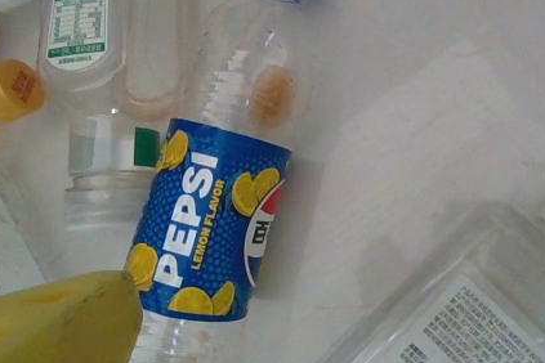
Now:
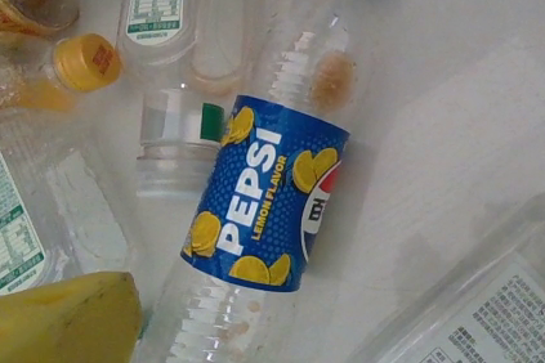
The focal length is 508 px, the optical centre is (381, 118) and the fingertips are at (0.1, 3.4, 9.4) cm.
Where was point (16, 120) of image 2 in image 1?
out of view
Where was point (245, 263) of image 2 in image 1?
[185, 294]
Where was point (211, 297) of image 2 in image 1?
[150, 335]
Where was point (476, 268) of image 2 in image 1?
[425, 281]
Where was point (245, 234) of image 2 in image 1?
[184, 265]
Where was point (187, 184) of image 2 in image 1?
[121, 215]
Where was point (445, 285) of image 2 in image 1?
[394, 301]
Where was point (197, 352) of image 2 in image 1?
out of view
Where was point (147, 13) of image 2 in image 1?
[69, 36]
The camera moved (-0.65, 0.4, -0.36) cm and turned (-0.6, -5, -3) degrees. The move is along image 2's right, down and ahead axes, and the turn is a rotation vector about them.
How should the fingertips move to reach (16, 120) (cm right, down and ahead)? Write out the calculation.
In image 1: out of view, so can't triangulate
Depth by eye ~ 26.3 cm
Right of the camera ~ -19.2 cm
Down from the camera ~ 0.1 cm
Offset = (right, down, depth) - fingertips = (-19.2, 0.1, 26.3) - (0.1, 3.4, 9.4) = (-19.3, -3.3, 16.9) cm
Between the fingers? no
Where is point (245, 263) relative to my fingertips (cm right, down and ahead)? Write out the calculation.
In image 1: (185, 294)
Lens distortion: small
Without the rotation = (185, 294) rotated by (0.6, 5, 3) degrees = (227, 274)
Shift in x = 227 - 245 = -18 px
Pixels from centre = 227 - 381 = -154 px
Depth = (focal length * move right - pixels from centre * move ahead) / shift = (508 * (-0.65) - (-154) * (-0.36)) / (-18) = (-330.2 - 55.44) / (-18) = -385.64 / (-18) = 21.4 cm
Right of the camera = (x - centre x) * depth / focal length = (245 - 381) * 21.4 / 508 = -5.7 cm
Down from the camera = (y - centre y) * depth / focal length = (263 - 118) * 21.4 / 508 = 6.1 cm
Offset = (right, down, depth) - fingertips = (-5.7, 6.1, 21.4) - (0.1, 3.4, 9.4) = (-5.8, 2.7, 12.0) cm
Between the fingers? no
